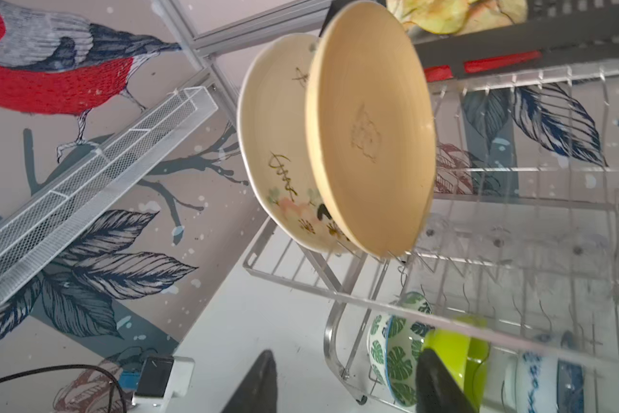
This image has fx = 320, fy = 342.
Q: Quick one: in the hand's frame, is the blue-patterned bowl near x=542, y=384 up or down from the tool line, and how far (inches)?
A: 8 inches down.
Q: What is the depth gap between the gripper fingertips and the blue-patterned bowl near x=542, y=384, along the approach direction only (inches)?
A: About 5 inches.
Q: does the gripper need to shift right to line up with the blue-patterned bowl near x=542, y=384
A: Yes.
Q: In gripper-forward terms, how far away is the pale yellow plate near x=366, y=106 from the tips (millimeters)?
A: About 225 millimeters.
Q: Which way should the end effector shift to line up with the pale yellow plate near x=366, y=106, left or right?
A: Right.
